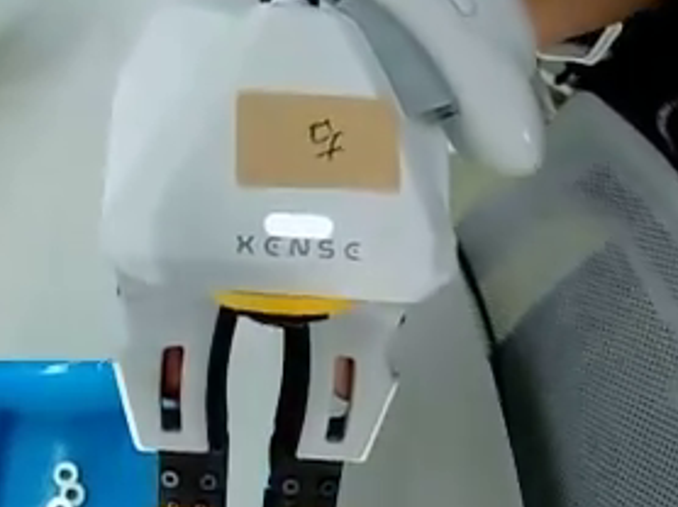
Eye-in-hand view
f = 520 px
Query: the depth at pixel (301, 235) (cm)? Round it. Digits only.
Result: 8
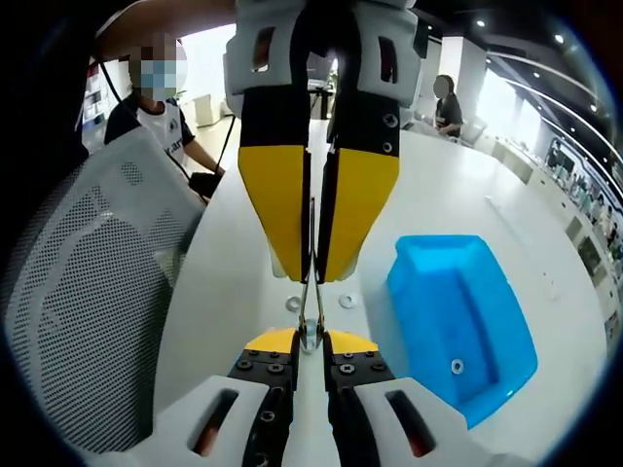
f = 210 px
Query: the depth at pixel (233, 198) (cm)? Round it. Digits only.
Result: 28
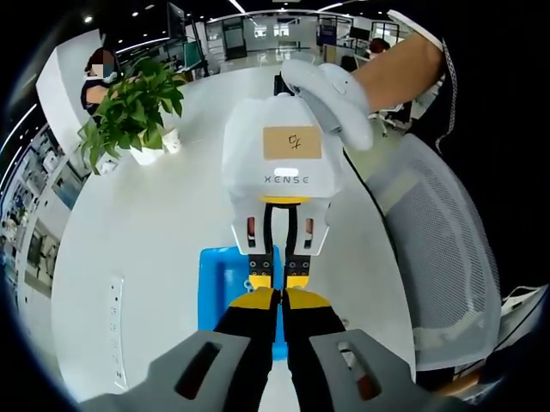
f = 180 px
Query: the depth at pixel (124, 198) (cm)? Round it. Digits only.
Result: 41
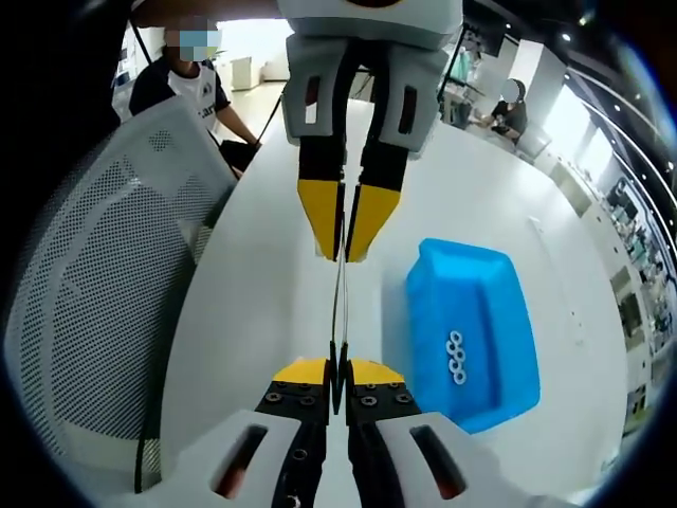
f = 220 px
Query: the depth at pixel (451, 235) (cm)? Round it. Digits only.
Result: 28
